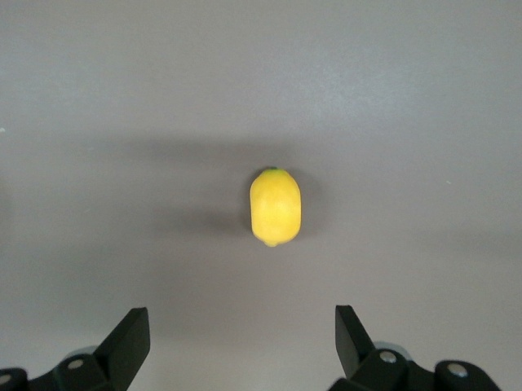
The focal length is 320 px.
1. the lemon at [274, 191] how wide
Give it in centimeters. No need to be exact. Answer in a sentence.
Width-wise, the lemon at [274, 191] comes in at 5 cm.
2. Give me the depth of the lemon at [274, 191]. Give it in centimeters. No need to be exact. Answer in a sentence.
The z-distance from the camera to the lemon at [274, 191] is 34 cm.
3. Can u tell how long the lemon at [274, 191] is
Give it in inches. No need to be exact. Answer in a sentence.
From one end to the other, the lemon at [274, 191] is roughly 3 in.
